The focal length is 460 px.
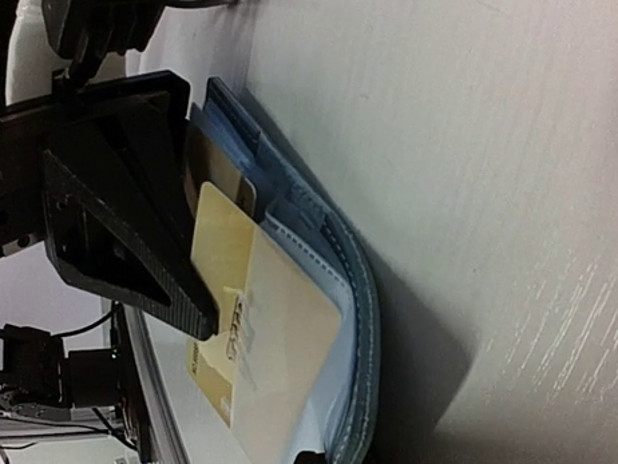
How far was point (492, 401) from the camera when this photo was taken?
6.5 centimetres

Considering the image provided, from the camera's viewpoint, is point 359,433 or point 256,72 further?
point 256,72

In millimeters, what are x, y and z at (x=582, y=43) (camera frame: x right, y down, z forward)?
(36, -25, 50)

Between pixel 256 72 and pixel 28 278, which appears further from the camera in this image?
pixel 28 278

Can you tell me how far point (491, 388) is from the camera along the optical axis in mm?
66

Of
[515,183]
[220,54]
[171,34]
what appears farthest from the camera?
[171,34]

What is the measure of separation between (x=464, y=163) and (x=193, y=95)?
0.197 meters

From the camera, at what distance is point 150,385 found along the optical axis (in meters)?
0.379

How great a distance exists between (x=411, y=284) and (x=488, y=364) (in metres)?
0.022

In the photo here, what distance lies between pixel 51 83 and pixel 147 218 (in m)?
0.072

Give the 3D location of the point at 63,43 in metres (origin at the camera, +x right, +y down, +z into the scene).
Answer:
(-0.073, -0.055, 0.115)

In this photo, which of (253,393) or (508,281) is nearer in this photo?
(508,281)

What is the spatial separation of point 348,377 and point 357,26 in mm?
76

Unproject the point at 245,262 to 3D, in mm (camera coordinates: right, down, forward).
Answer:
(-16, 8, 117)

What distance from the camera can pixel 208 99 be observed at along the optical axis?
0.161m

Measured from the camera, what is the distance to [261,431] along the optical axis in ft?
0.390

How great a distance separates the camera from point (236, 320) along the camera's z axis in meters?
0.124

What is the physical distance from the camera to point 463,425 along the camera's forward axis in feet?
0.231

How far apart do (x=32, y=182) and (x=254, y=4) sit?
0.101m

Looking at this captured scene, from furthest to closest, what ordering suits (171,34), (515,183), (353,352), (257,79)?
(171,34) > (257,79) > (353,352) > (515,183)

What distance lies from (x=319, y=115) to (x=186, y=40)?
186 mm

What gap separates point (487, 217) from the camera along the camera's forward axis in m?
0.067

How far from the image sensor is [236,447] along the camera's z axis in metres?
0.185
